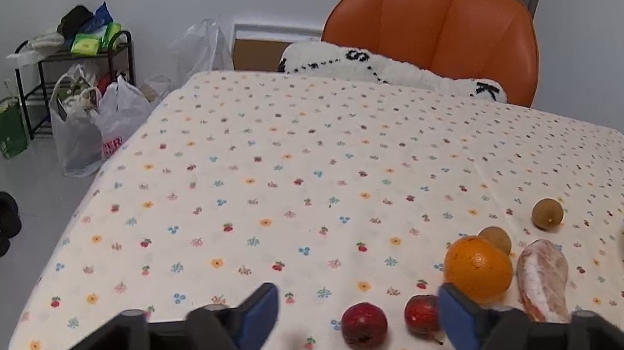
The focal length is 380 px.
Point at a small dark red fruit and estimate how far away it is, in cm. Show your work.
Location: (362, 321)
Edge pixels: (341, 325), (387, 325)
Span in the image = 387 - 341 = 46 px
Physical span ≈ 2.3 cm
Depth = focal length * physical span / span in the image = 380 * 2.3 / 46 = 19.0 cm
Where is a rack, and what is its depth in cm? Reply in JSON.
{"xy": [64, 55], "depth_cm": 123.2}
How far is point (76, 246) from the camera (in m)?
0.199
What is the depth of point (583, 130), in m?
0.534
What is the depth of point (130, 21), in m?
1.392
